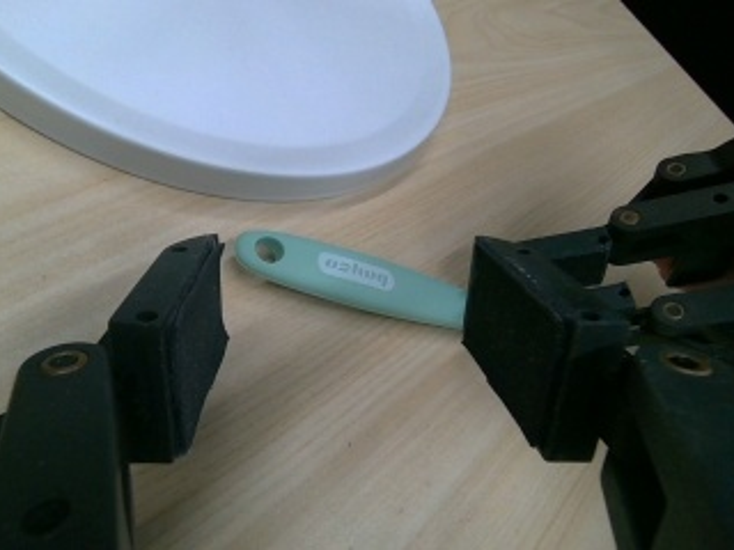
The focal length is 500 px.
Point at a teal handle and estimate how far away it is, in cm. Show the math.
Location: (329, 271)
Opposite edges: (343, 304), (358, 253)
Size in the image = sqrt((358 - 343)^2 + (304 - 253)^2) = 53 px
Physical size: about 1.5 cm
Distance = focal length * physical size / size in the image = 500 * 1.5 / 53 = 14.2 cm
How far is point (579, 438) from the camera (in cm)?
7.9
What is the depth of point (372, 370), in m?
0.141
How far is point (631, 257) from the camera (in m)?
0.152
